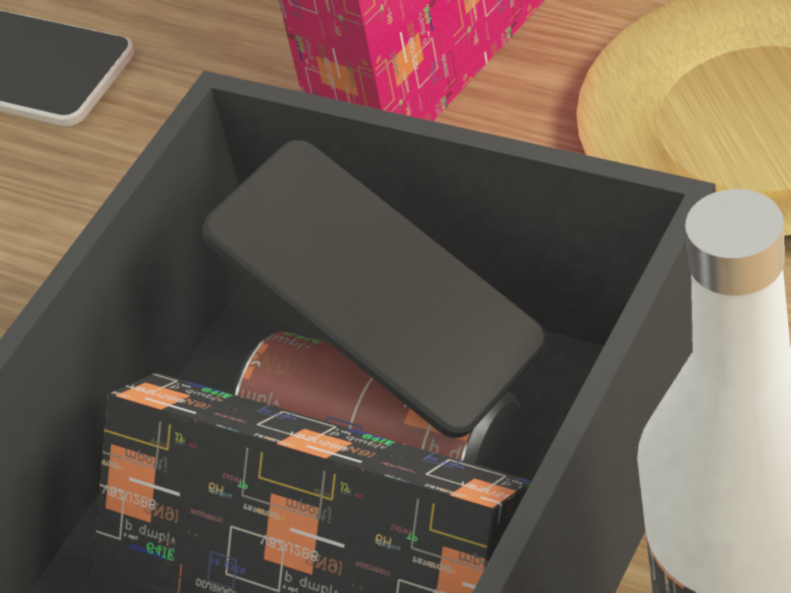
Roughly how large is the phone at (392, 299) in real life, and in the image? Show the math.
Physical size ≈ 14.9 cm
Edge pixels: (244, 180), (506, 391)
Apparent size = √((506 − 244)² + (391 − 180)²) = 336 px
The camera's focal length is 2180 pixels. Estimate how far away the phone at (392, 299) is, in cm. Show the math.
Distance = focal length × physical size / apparent size = 2180 × 14.9 / 336 = 96.7 cm
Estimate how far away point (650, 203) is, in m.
0.96
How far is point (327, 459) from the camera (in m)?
0.89
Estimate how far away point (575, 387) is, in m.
1.03
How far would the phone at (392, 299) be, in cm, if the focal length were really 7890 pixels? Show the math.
Distance = focal length × physical size / apparent size = 7890 × 14.9 / 336 = 349.9 cm
